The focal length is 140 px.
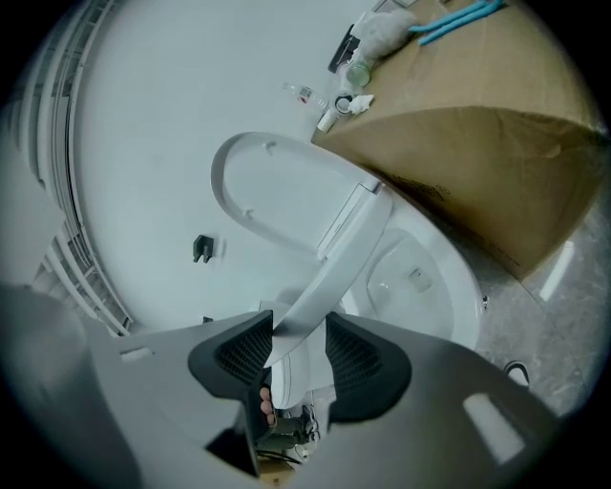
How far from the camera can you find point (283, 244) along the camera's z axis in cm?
56.9

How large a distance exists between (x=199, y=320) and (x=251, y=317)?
1.964 metres

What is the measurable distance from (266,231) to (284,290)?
2.602 feet

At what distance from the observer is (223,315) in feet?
4.396

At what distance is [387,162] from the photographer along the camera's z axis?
29.5 cm

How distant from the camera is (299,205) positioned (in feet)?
1.674

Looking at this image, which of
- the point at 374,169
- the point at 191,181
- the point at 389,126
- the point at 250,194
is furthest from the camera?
the point at 191,181

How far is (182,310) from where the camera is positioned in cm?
123.9

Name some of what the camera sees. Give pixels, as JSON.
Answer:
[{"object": "seat", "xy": [334, 268]}]

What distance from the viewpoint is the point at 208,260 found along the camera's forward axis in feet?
2.881

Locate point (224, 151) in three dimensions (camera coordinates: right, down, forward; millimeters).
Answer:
(-265, -306, 396)

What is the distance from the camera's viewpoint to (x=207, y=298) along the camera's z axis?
3.778 ft

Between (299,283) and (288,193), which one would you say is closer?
(288,193)

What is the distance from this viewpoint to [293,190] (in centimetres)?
47.9

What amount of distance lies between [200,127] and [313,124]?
21.10 inches

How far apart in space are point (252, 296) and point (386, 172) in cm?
128.3

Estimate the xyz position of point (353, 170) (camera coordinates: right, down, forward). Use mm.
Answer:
(146, -216, 389)

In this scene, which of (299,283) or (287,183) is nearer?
(287,183)
